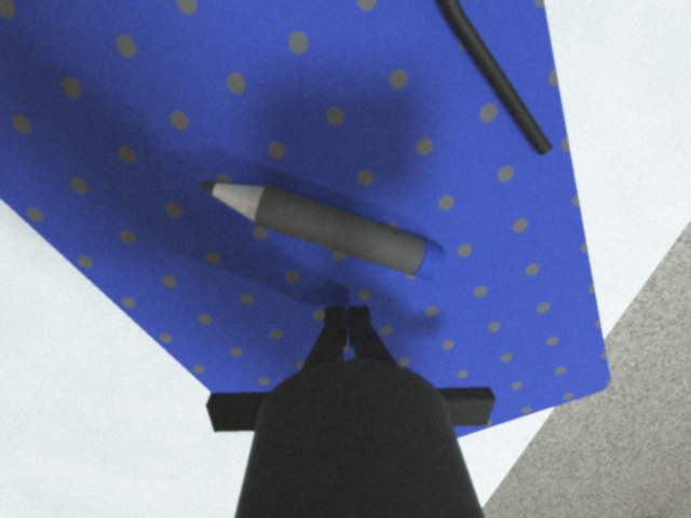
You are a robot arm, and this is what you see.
<question>What distance is there between the point at x=14, y=505 and the marker at x=333, y=228?</question>
<answer>The direct distance between the point at x=14, y=505 and the marker at x=333, y=228 works out to 353 mm.</answer>
<question>Of the marker at x=333, y=228 and the point at x=14, y=505, which is a longer way from the camera?</question>
<answer>In terms of distance to the camera, between the marker at x=333, y=228 and the point at x=14, y=505 the larger belongs to the point at x=14, y=505.</answer>
<question>What distance is there between the point at x=517, y=338 and the point at x=57, y=117?</question>
<answer>A straight line from the point at x=517, y=338 to the point at x=57, y=117 would be 241 mm long.</answer>
<question>Estimate how far the point at x=592, y=303 lies from the point at x=9, y=205 in the physical scene.</question>
<answer>The actual distance between the point at x=9, y=205 and the point at x=592, y=303 is close to 287 mm.</answer>
